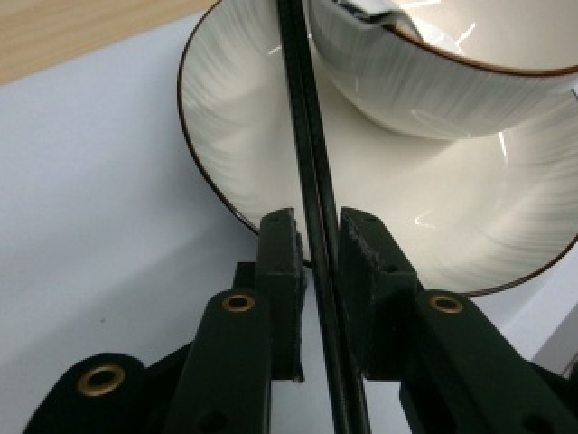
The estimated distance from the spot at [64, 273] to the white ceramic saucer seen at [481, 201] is 17.5 cm.
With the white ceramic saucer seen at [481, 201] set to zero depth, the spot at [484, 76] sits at -5.7 cm.
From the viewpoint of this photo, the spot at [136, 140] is 17.4 cm away.
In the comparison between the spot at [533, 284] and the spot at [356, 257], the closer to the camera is the spot at [356, 257].
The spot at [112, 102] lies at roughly 18.2 cm from the camera.
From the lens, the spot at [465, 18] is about 18.9 cm away.
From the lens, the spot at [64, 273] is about 14.4 cm away.
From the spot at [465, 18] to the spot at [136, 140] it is 16.6 cm.
